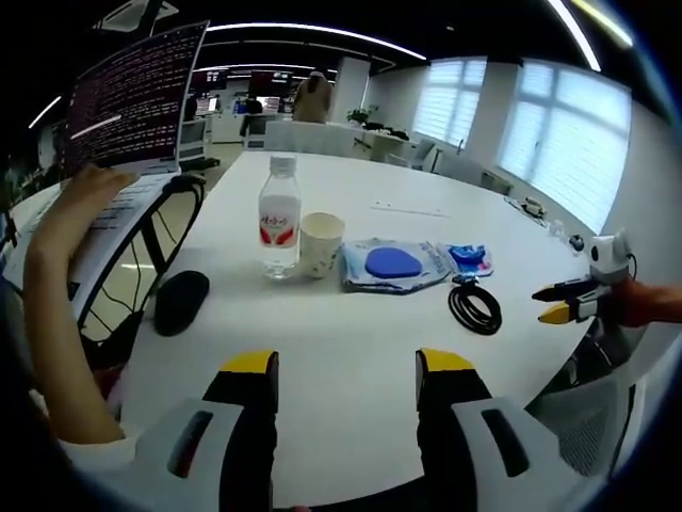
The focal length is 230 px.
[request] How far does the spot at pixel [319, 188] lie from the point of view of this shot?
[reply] The camera is 25.4in from the spot at pixel [319, 188].
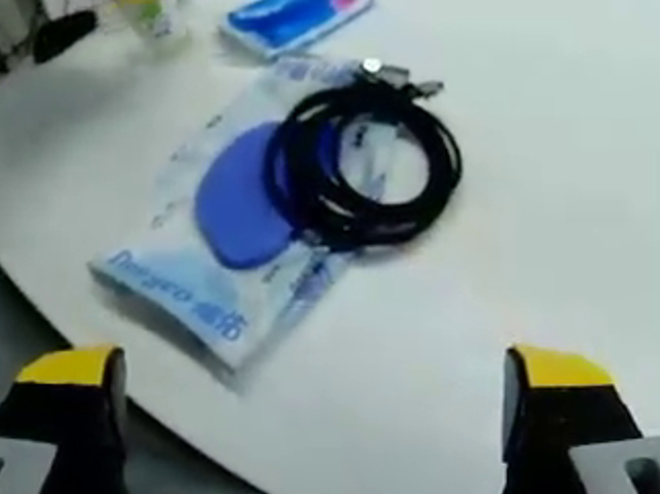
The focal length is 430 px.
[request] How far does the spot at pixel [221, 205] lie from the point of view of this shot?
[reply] The camera is 9.4in from the spot at pixel [221, 205].
